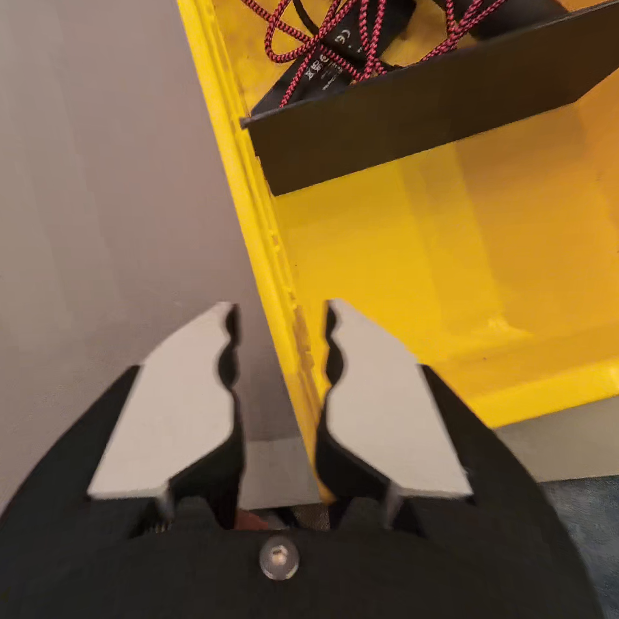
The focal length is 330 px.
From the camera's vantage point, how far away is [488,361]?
19.0cm

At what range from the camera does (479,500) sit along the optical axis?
61 millimetres

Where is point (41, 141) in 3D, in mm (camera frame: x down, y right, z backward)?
(-108, -174, -203)

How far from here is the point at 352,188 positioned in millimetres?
207

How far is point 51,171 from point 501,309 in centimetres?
29.4

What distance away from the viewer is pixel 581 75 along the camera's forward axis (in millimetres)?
183

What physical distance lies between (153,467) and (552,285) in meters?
0.23

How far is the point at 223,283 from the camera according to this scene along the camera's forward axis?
20.2 cm

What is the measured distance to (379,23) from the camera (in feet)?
0.58

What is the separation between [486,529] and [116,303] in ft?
0.70

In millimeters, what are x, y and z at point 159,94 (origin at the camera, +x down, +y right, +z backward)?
(-135, -96, -208)

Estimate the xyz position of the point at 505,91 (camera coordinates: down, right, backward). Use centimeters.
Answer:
(-10.3, 9.2, -17.3)

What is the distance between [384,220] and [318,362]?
95 millimetres

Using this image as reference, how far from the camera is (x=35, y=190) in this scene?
0.20 m

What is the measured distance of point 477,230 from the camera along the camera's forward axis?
21.0 cm

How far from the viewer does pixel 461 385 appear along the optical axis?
16.2 cm

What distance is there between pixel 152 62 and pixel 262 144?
0.433 ft

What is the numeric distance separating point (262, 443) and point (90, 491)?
15.0cm
